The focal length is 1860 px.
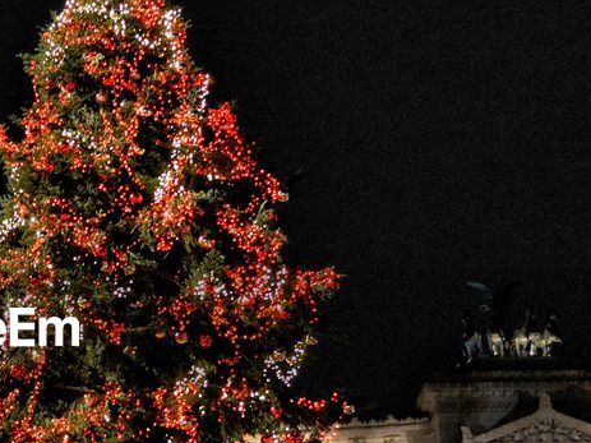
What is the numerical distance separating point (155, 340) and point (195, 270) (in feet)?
5.27

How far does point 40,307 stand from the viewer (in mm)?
35664

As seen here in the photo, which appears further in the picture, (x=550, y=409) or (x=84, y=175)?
(x=550, y=409)

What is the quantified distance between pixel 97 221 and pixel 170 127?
8.75ft

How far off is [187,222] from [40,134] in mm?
3720

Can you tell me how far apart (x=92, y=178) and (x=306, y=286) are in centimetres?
478

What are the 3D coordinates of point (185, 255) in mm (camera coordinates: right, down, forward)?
(-2148, 671, 36477)

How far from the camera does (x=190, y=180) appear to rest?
37196mm

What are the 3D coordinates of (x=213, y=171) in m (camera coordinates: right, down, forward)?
(-1.64, -1.00, 37.37)

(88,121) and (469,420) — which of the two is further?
(469,420)

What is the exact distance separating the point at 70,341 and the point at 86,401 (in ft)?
4.11

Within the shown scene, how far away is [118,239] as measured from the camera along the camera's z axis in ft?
120

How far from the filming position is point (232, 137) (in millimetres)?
38139

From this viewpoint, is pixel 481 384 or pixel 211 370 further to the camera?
pixel 481 384

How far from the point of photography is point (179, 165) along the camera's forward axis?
36879 millimetres

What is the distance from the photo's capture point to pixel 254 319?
1420 inches

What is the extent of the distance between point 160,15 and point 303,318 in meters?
7.30

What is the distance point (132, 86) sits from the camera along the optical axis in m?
38.2

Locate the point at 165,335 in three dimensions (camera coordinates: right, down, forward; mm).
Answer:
(-2478, 2164, 35419)

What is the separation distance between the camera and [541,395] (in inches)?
3000

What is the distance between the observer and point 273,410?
35.7 m
